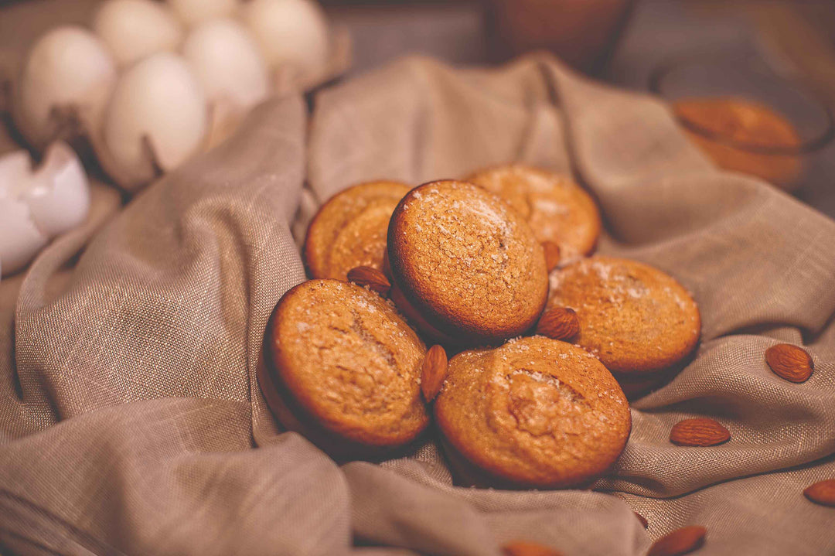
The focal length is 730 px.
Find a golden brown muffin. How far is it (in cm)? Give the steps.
Location: (532, 413)
Edges: (435, 403), (630, 425)
Size in pixels = sqrt((630 - 435)**2 + (425 - 403)**2) = 196 px
True size ~ 6.7 cm
Depth = focal length * true size / size in pixels = 730 * 6.7 / 196 = 25.0 cm
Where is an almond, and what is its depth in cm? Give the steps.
Location: (699, 432)
Edges: (669, 432), (729, 432)
Size in pixels = 729 - 669 = 60 px
True size ~ 2.2 cm
Depth = focal length * true size / size in pixels = 730 * 2.2 / 60 = 26.8 cm
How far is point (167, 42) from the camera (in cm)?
38.6
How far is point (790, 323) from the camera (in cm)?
29.2
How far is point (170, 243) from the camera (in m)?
0.29
